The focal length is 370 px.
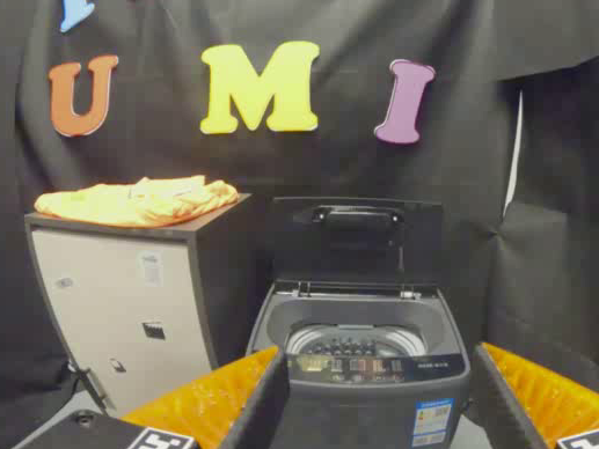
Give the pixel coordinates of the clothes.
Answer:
[137,199]

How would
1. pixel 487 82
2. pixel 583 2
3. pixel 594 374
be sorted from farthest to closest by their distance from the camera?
pixel 487 82 → pixel 594 374 → pixel 583 2

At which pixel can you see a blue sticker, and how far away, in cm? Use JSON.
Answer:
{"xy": [431, 422], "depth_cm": 56.9}

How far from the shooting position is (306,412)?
1.887 ft

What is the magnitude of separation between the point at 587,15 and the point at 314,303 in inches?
38.11

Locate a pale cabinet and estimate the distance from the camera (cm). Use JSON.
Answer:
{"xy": [129, 314], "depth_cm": 62.4}

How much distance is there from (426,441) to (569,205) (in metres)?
0.756

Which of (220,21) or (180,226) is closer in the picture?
(180,226)

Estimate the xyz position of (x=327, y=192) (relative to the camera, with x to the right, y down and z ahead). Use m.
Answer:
(0.088, -0.117, 1.200)

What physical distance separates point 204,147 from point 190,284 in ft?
2.424

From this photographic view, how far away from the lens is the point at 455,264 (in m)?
1.181

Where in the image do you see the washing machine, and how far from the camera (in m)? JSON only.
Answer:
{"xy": [367, 400], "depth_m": 0.556}

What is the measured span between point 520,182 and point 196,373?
107.4 cm

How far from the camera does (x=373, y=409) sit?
1.839 feet

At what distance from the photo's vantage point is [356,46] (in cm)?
104.9

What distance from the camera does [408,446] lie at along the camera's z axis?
595 mm

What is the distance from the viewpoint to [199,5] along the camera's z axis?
104.6 centimetres

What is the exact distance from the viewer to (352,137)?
114.3 cm

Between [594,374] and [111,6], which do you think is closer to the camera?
[594,374]

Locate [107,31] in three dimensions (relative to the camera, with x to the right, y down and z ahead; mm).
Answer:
(-801, -800, 1093)

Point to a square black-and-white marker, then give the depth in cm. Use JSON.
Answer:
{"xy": [160, 447], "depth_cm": 6.8}

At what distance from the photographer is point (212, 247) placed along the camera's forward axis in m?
0.644
